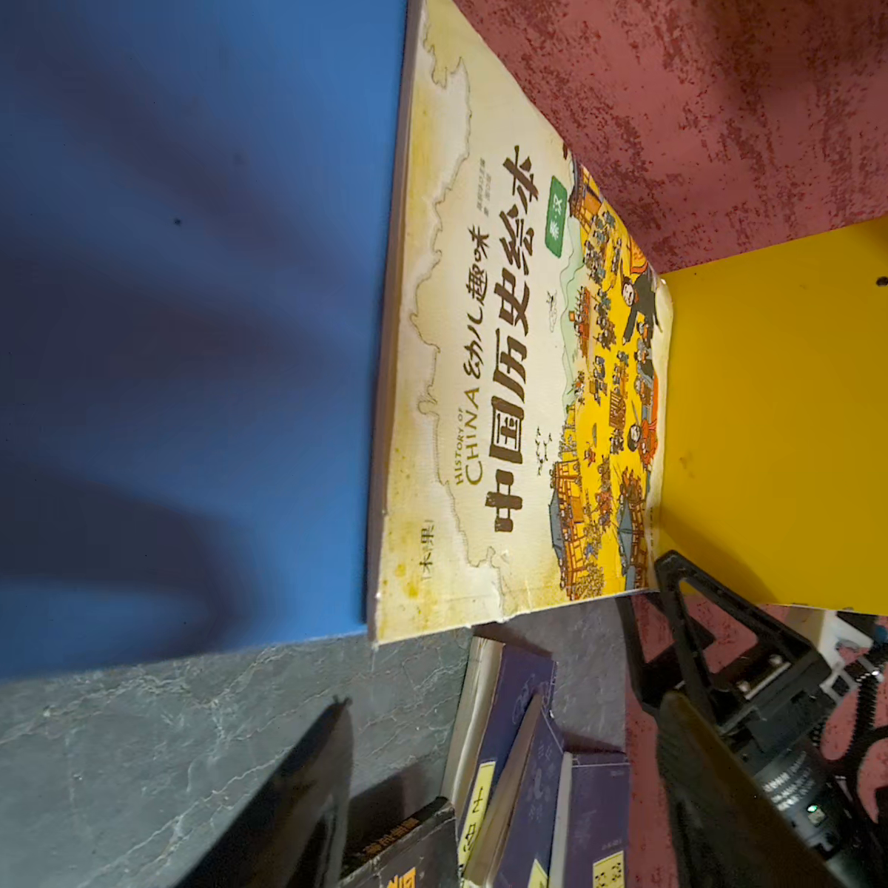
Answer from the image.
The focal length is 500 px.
Suppose the picture is shown in a mirror. Does the blue board @ column 95, row 201 then appear on the left?
no
Which way should the blue board @ column 95, row 201 slide to get farther from the centre of the photo, left or right?
left
